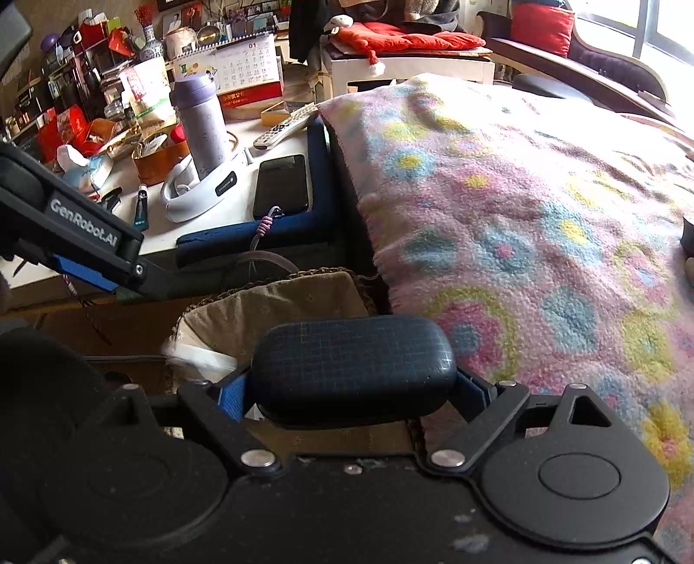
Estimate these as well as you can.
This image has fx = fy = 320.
Prompt: Please determine whether pixel (106,186) is closer to the camera than pixel (348,252).
Response: no

Prompt: Ranking pixel (399,456) and the dark grid-textured case at (354,369) by distance from the camera, which comes out farther? Reply in plain English.
Response: Of pixel (399,456) and the dark grid-textured case at (354,369), the one sitting further away is the dark grid-textured case at (354,369).

Prompt: the depth at pixel (596,77), in m? Round it. Reply in plain English.
Response: The distance from the camera to pixel (596,77) is 0.98 metres.

Prompt: How far does the camera sit from pixel (490,42), in m? Round it. Reply in plain English.
Response: In this image, the depth of pixel (490,42) is roughly 1.51 metres.

Prompt: Tell which is farther away: the basket at (278,291) or pixel (214,25). Reply in plain English.
Response: Comparing how far the basket at (278,291) and pixel (214,25) are from the camera, the farther is pixel (214,25).

